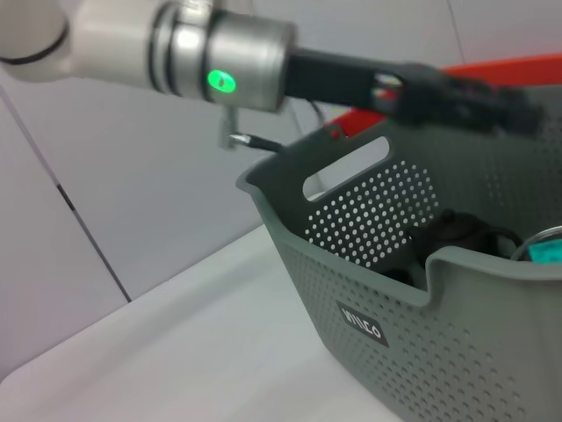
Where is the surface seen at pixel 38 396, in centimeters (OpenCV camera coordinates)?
(-33.1, 24.5, 71.5)

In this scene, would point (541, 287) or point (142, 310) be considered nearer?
point (541, 287)

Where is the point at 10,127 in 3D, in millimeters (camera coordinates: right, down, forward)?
(-386, -119, 752)

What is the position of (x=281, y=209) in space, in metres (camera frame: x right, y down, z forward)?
(-0.005, -0.003, 0.523)

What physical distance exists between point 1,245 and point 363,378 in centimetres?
59.1

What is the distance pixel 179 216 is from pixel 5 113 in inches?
11.37

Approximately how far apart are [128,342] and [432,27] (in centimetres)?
56.2

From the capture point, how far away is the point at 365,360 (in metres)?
0.42

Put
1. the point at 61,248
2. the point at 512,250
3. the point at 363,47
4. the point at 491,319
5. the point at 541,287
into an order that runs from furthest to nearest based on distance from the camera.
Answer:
the point at 61,248 > the point at 363,47 > the point at 512,250 > the point at 491,319 > the point at 541,287

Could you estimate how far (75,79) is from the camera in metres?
0.77

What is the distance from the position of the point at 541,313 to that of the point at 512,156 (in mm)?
342

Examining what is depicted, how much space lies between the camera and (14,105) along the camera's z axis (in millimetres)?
747

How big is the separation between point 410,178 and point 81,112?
49.1 cm

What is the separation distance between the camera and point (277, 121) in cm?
90.6

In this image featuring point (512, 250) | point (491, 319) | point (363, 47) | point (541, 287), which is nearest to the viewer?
point (541, 287)

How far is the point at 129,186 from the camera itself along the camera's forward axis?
32.85 inches

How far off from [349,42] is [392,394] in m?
0.47

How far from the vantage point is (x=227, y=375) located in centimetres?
58.0

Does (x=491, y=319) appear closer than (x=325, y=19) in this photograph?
Yes

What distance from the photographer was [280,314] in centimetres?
64.7

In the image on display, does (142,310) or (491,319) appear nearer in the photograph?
(491,319)

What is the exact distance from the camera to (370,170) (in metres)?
0.57

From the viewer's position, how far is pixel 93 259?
0.84 m
